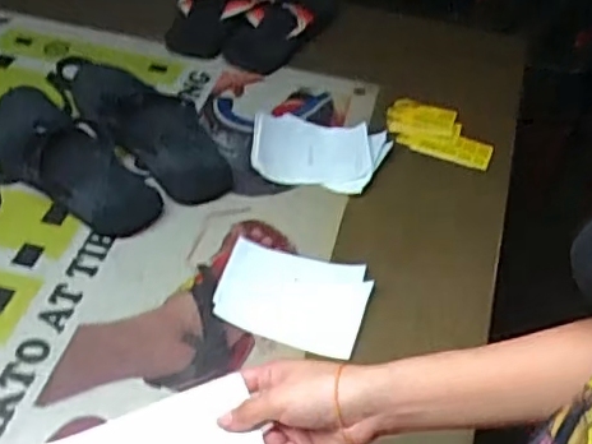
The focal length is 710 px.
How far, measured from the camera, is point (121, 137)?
933 millimetres

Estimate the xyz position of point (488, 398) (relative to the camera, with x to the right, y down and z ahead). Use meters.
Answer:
(0.126, 0.116, 0.460)

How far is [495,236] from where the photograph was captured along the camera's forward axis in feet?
3.07

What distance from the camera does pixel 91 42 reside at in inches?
44.55

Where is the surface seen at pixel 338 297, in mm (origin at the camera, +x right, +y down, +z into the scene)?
(47, 83, 777)

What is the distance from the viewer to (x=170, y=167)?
2.958ft

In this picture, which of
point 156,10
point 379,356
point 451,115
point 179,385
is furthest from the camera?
point 156,10

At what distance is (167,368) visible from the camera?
72.0cm

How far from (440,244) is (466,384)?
1.539ft

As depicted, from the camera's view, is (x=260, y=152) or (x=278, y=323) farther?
(x=260, y=152)

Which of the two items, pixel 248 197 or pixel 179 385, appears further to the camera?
pixel 248 197

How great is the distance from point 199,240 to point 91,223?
0.414 feet

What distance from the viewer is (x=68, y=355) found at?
72.4cm

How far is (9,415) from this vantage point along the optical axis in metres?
0.67

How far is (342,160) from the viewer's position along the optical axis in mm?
956

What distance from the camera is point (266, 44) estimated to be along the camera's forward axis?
1174 mm

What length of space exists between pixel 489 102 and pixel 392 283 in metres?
0.73

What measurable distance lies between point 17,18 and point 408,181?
2.292 feet

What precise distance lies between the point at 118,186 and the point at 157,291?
0.17 meters

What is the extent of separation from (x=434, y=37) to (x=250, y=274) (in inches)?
28.75

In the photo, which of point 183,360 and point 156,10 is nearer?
point 183,360

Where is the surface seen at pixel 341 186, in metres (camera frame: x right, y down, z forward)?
(0.059, -0.045, 0.925)

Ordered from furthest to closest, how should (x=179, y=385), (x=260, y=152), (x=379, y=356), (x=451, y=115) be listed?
(x=451, y=115)
(x=260, y=152)
(x=379, y=356)
(x=179, y=385)
